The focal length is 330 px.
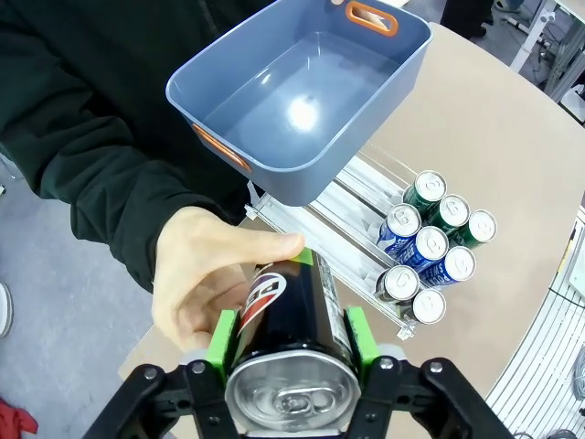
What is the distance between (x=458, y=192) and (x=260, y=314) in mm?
607

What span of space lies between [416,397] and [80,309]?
190.1cm

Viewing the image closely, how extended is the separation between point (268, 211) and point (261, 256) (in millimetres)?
445

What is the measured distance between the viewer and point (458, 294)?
56.0cm

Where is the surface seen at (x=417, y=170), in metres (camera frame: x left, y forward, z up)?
(-0.252, 0.634, 0.103)

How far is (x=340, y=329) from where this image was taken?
0.410ft

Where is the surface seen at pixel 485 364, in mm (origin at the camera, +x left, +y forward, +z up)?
(-369, 514, -275)

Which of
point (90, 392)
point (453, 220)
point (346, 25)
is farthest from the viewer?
point (90, 392)

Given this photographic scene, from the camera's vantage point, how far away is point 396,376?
0.093 m

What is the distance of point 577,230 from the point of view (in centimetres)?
69.1

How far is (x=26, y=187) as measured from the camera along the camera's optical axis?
178.7 cm

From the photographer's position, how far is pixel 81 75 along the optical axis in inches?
13.27

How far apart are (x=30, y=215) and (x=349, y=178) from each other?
85.56 inches

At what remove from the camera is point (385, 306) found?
0.556 meters

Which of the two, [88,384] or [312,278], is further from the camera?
[88,384]

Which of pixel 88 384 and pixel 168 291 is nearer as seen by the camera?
pixel 168 291

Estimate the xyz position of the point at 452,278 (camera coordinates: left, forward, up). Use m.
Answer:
(-0.228, 0.432, -0.083)

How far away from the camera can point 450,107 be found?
67.2 centimetres

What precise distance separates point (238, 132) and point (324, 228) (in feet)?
0.919

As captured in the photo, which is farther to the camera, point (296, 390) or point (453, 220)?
point (453, 220)

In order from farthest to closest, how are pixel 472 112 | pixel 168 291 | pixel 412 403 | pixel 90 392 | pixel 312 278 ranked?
pixel 90 392
pixel 472 112
pixel 168 291
pixel 312 278
pixel 412 403

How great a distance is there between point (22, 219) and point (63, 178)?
84.50 inches

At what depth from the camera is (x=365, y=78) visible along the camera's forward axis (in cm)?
40.4
